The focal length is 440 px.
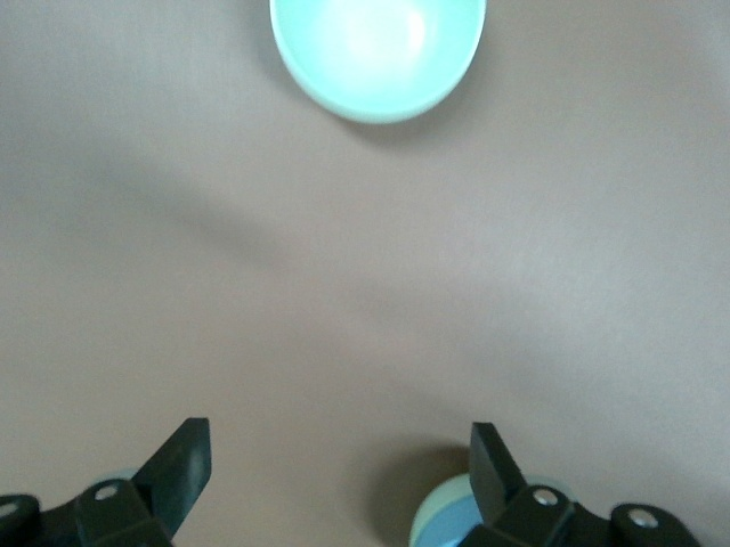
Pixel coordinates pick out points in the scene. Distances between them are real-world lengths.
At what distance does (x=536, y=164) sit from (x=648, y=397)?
24.3cm

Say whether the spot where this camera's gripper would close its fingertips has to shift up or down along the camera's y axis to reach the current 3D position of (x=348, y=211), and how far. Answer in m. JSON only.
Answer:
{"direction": "up", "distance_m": 0.116}

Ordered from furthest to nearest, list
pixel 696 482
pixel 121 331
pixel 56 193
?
pixel 696 482, pixel 121 331, pixel 56 193

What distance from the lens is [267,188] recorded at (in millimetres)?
348

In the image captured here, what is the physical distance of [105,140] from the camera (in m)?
0.332

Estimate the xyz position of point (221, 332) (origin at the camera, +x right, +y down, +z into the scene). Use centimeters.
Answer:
(-12.3, 4.5, 37.0)

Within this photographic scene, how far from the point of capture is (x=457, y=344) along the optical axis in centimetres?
38.5

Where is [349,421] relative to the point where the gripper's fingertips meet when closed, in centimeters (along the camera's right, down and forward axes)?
(-0.7, 6.5, 23.0)

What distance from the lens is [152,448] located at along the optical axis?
38.8 cm

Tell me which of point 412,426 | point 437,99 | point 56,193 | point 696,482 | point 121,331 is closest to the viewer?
point 437,99

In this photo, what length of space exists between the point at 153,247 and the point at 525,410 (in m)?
0.351

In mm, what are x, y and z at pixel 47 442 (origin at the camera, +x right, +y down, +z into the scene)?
(-279, 143, 381)

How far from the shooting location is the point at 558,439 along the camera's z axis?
16.16 inches

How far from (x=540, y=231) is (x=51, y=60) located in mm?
394

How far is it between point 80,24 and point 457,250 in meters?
0.326

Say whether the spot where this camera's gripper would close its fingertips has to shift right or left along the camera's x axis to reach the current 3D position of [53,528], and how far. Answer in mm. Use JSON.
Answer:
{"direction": "left", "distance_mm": 61}

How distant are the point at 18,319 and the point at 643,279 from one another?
1.729ft

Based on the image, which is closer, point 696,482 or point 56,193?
point 56,193

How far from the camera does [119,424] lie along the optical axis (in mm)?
382

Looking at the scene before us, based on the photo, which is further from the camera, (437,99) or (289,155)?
(289,155)

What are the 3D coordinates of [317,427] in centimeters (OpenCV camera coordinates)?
(-4.5, 13.3, 39.4)

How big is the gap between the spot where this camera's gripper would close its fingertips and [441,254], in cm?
23.0

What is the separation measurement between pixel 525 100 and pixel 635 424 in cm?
31.3

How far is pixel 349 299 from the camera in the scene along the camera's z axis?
1.216ft

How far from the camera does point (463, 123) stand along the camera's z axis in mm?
346

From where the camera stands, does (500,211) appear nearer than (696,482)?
Yes

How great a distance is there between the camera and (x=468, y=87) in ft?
1.115
